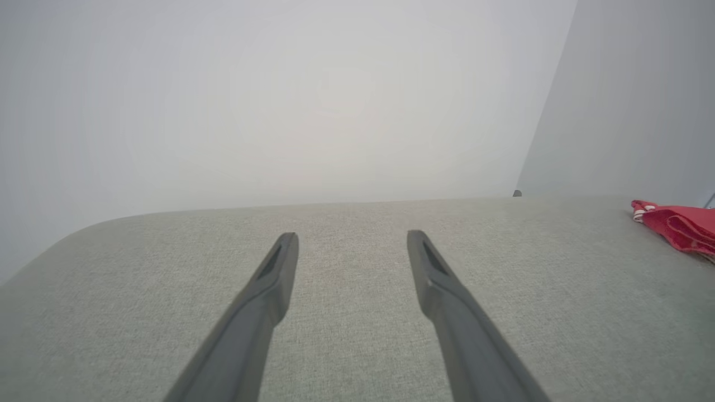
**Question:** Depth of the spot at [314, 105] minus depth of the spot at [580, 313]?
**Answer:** 329 mm

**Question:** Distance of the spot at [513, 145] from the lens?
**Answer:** 693 mm

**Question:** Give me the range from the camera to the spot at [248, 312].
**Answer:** 69 mm

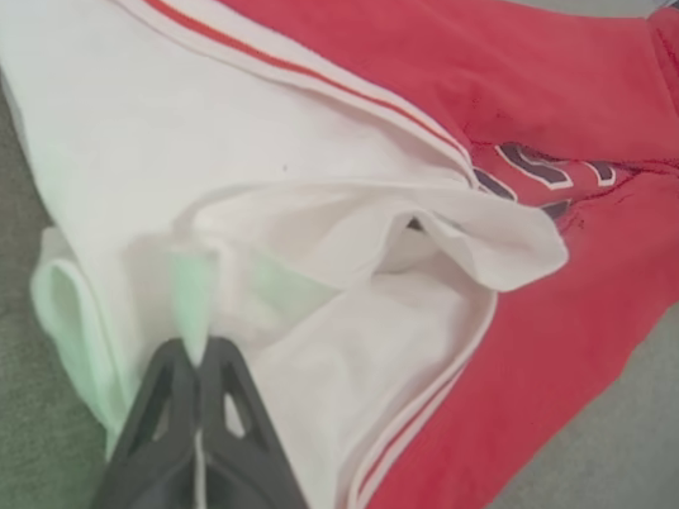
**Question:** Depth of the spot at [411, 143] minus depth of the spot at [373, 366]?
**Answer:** 44 mm

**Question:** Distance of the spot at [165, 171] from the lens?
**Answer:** 122 mm

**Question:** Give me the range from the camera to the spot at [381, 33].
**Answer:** 200 mm

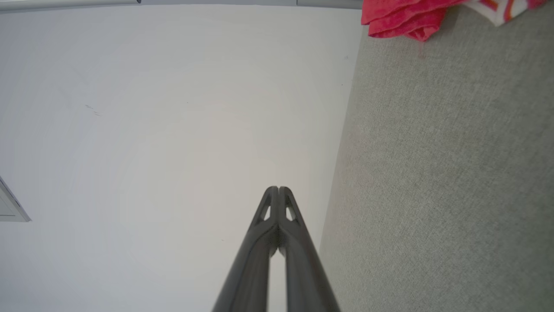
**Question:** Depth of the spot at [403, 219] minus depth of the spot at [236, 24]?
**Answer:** -266 mm

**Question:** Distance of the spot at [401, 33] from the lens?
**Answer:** 171 mm

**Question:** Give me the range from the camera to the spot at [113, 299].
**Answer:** 672 mm

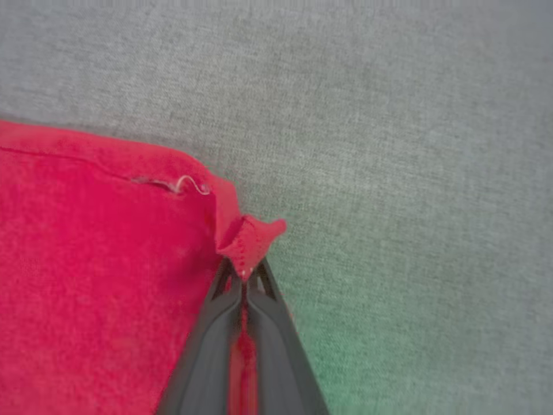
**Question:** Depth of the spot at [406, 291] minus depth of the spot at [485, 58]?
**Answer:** -38 mm

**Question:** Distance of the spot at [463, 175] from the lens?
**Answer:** 152 mm

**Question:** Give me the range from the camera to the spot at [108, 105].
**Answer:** 121 mm

